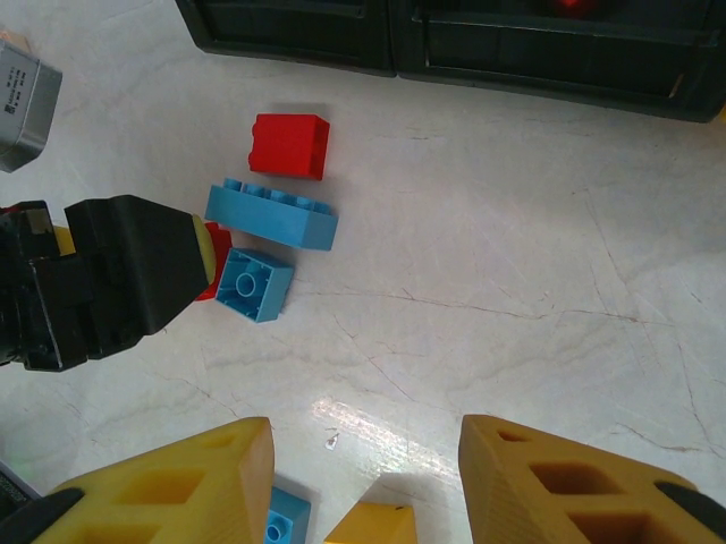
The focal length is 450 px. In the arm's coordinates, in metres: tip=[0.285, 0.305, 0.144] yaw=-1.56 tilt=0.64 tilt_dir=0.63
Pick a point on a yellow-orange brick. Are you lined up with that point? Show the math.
Yellow-orange brick: pixel (372, 523)
Spot straight below the gripper: (472, 357)
Gap right in the image ~ -0.046 m
Gap up in the image ~ -0.080 m
Image right, in the arm's axes = (cos(yaw), sin(yaw)) = (cos(-1.56), sin(-1.56)) = (0.011, -1.000)
Image up, in the arm's axes = (-sin(yaw), cos(yaw)) = (1.000, 0.011)
Move = gap right * image right + gap up * image up = -0.046 * (0.011, -1.000) + (-0.080) * (1.000, 0.011) = (-0.081, 0.045) m
Target = tip + move = (0.285, 0.305) + (-0.081, 0.045) = (0.204, 0.350) m
Distance to move = sqrt((-0.081)**2 + 0.045**2) = 0.093 m
Lined up (within 0.02 m)? 0.093 >= 0.02, so no
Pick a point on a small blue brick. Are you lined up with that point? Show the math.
Small blue brick: pixel (252, 283)
Spot straight below the gripper: (472, 357)
Gap right in the image ~ -0.117 m
Gap up in the image ~ 0.037 m
Image right, in the arm's axes = (cos(yaw), sin(yaw)) = (cos(-1.56), sin(-1.56)) = (0.011, -1.000)
Image up, in the arm's axes = (-sin(yaw), cos(yaw)) = (1.000, 0.011)
Move = gap right * image right + gap up * image up = -0.117 * (0.011, -1.000) + 0.037 * (1.000, 0.011) = (0.036, 0.117) m
Target = tip + move = (0.285, 0.305) + (0.036, 0.117) = (0.321, 0.422) m
Distance to move = sqrt(0.036**2 + 0.117**2) = 0.122 m
Lined up (within 0.02 m)? 0.122 >= 0.02, so no
